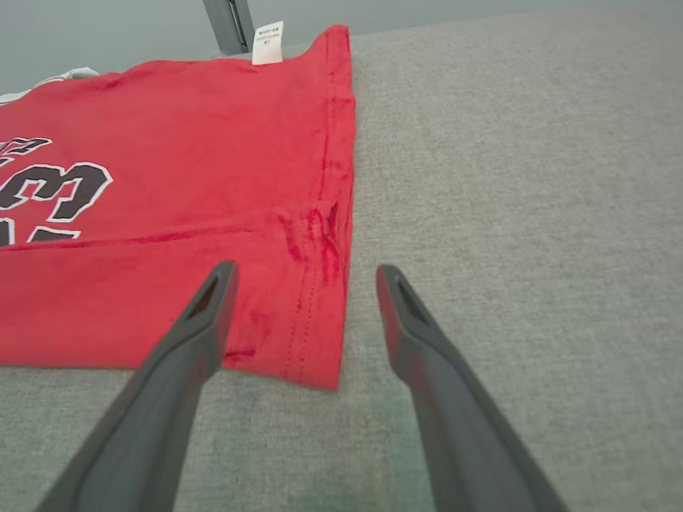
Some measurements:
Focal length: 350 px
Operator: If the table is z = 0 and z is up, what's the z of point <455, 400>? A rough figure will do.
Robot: Its height is 2 in.
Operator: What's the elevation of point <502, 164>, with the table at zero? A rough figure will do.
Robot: Its height is 0 in.
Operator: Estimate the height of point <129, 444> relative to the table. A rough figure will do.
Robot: Its height is 3 in.
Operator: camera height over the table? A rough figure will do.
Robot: It's 5 in up.
